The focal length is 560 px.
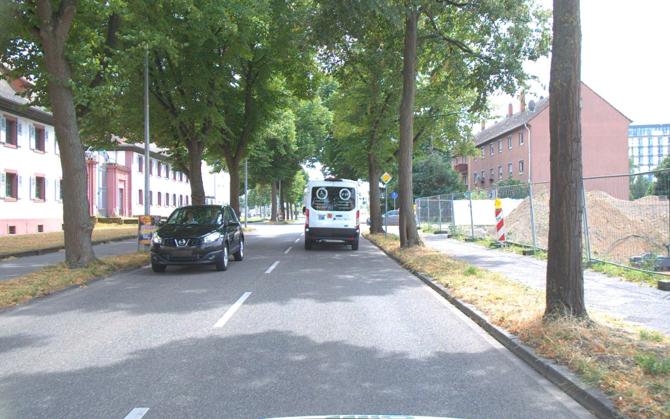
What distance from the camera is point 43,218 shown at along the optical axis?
1410 inches

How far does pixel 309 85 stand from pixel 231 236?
23.9 metres

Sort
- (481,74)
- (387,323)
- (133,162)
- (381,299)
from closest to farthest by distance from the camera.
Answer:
(387,323) → (381,299) → (481,74) → (133,162)

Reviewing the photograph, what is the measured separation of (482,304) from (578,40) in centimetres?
378

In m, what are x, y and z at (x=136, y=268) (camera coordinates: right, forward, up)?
(-5.23, 14.43, -1.53)

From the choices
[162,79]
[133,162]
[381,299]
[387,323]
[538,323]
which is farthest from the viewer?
[133,162]

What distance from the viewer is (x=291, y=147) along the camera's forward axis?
181 feet

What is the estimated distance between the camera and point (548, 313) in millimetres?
6512

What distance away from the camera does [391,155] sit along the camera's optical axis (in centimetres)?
2888

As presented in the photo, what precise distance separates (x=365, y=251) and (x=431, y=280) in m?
8.93

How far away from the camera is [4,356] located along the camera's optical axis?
5.98 m

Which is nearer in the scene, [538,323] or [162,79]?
[538,323]

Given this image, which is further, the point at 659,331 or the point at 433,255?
the point at 433,255

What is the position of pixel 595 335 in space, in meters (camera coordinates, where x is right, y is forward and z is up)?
(2.55, 5.65, -1.24)

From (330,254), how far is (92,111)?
28.6 feet

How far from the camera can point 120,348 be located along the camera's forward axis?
6.24 meters

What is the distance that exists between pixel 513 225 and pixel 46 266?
25.2 m

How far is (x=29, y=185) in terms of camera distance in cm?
3417

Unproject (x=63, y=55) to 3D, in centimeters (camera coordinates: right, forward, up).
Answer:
(-585, 1188, 302)

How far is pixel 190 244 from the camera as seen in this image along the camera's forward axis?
13698 mm

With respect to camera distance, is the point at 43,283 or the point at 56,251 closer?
the point at 43,283

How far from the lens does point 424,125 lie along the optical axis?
3087 cm

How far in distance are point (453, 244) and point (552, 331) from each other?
51.8 feet
